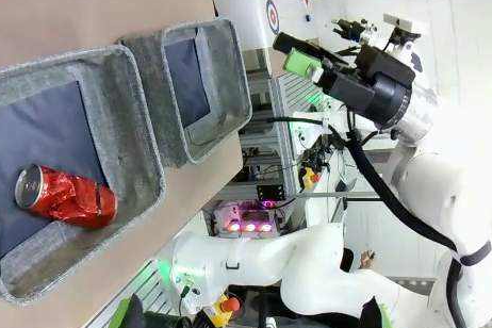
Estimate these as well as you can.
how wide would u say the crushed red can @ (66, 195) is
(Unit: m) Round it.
0.06

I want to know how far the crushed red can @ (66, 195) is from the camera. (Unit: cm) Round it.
46

